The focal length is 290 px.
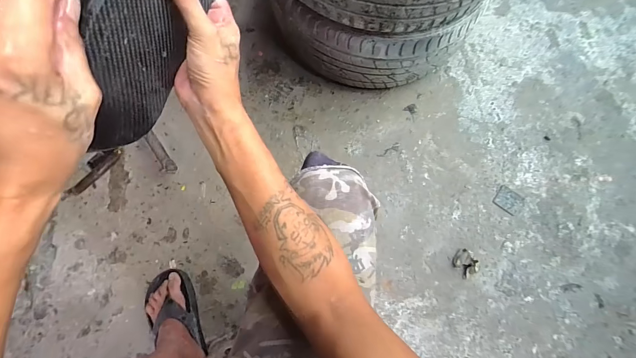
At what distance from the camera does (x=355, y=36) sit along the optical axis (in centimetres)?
66.5

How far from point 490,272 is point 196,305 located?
2.519 feet

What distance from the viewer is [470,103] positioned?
2.927ft

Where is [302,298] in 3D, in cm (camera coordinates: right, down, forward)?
(-1.6, 12.1, 29.6)

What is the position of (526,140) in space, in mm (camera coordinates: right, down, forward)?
(635, -119, 890)

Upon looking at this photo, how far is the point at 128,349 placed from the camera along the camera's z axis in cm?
71.4

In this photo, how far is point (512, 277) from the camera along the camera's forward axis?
0.77 metres

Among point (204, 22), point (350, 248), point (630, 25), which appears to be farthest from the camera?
point (630, 25)

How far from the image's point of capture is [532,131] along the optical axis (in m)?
0.90

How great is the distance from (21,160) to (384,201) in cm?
73.8

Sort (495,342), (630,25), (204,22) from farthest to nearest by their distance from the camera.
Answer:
1. (630,25)
2. (495,342)
3. (204,22)

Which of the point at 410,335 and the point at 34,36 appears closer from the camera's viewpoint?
the point at 34,36

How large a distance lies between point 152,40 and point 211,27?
0.05m

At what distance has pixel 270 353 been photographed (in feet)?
1.26

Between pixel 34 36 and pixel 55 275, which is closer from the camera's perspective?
pixel 34 36

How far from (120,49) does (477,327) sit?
90.0cm

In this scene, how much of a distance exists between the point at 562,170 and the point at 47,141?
114.9cm

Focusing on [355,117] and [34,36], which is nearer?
[34,36]

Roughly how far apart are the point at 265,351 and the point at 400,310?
0.47 meters

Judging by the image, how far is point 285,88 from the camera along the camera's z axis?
874 mm

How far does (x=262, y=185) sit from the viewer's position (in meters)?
0.29

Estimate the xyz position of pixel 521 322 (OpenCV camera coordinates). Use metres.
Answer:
(0.515, 0.364, 0.740)

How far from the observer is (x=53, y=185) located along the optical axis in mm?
186
